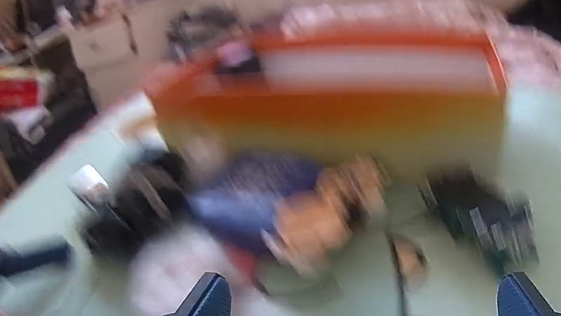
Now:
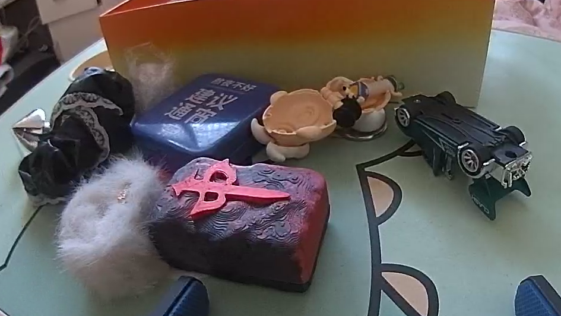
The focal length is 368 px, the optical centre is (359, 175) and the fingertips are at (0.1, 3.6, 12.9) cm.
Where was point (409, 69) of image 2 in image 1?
[433, 144]
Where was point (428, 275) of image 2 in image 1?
out of view
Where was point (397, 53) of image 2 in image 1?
[421, 130]
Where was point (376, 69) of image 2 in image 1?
[403, 145]
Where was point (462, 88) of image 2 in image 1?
[480, 158]
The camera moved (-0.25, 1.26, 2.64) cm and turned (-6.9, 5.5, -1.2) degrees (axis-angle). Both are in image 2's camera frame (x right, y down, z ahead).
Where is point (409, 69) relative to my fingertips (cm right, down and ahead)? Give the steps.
In image 1: (433, 144)
Lens distortion: too large to triangulate
Depth by eye: about 21.2 cm
Right of the camera: about 3.0 cm
Down from the camera: about -6.4 cm
Offset = (right, down, depth) - fingertips = (3.0, -6.4, 21.2) - (0.1, 3.6, 12.9) = (2.9, -10.0, 8.3) cm
Between the fingers? no
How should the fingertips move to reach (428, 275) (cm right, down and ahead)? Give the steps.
In image 1: out of view, so can't triangulate
Depth by eye: about 13.1 cm
Right of the camera: about 2.6 cm
Down from the camera: about 3.7 cm
Offset = (right, down, depth) - fingertips = (2.6, 3.7, 13.1) - (0.1, 3.6, 12.9) = (2.5, 0.1, 0.2) cm
Between the fingers? maybe
